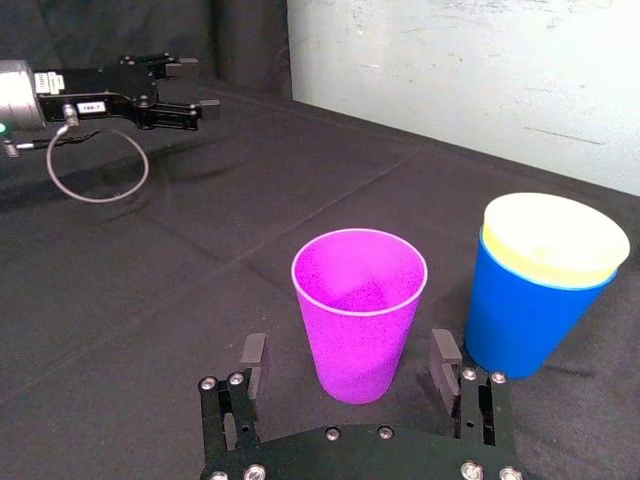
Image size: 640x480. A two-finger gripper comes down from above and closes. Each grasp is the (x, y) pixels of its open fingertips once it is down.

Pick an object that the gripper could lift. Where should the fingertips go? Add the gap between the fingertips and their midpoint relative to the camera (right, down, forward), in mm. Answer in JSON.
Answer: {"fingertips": [[275, 306], [441, 315]], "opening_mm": 85, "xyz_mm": [17, 33, 203]}

